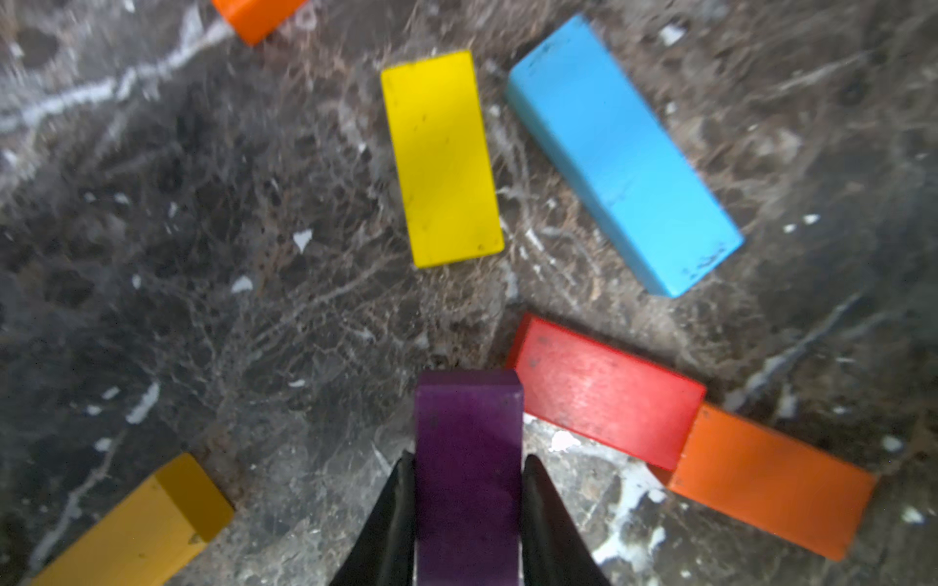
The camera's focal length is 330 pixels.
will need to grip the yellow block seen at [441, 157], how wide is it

approximately 30 millimetres

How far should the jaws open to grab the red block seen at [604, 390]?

approximately 29 millimetres

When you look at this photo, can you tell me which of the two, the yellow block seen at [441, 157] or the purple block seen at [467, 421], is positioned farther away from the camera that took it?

the yellow block

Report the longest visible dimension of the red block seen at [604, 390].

approximately 62 millimetres

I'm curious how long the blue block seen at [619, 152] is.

approximately 86 millimetres

